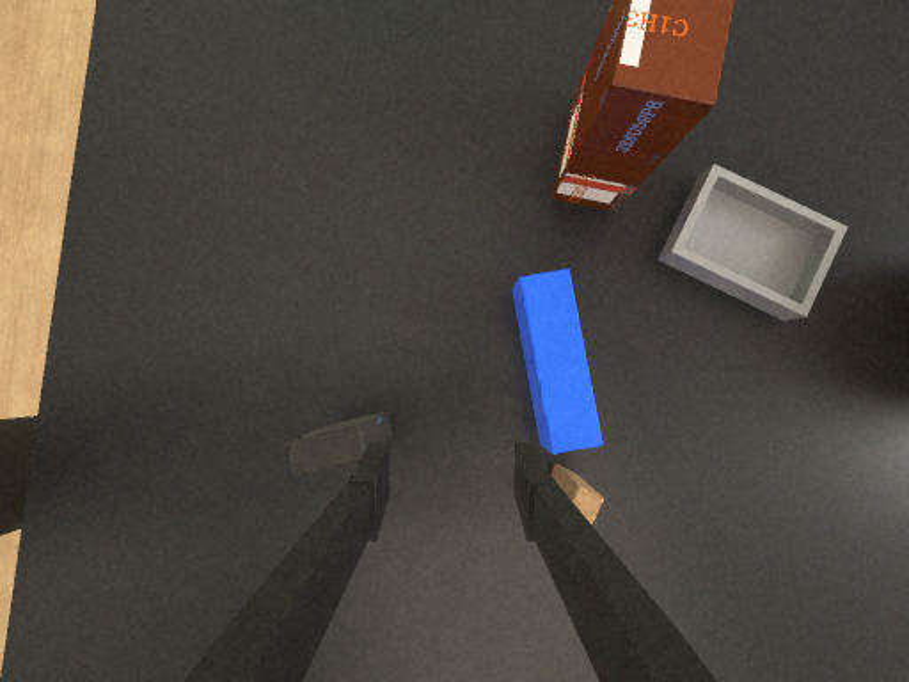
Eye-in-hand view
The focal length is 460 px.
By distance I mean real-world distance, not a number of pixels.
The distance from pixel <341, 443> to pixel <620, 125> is 6.9 inches.
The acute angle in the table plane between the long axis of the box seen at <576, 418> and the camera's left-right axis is 80°.
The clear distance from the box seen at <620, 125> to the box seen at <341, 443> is 6.3 inches.
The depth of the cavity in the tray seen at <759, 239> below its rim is 0.5 inches.
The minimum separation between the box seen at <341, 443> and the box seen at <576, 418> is 3.3 inches.
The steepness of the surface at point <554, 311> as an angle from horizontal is 0°.
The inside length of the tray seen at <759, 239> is 2.8 inches.
